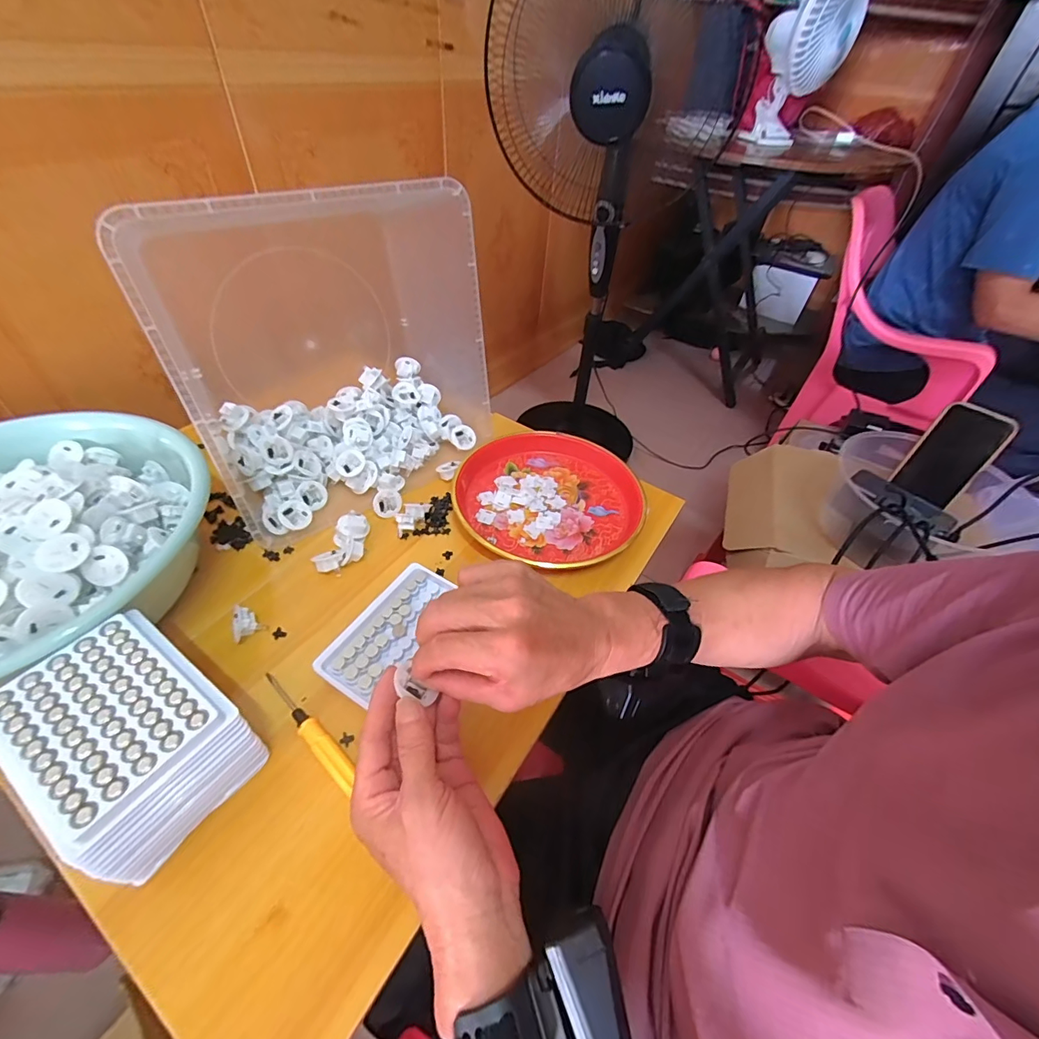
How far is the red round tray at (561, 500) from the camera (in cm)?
55.6
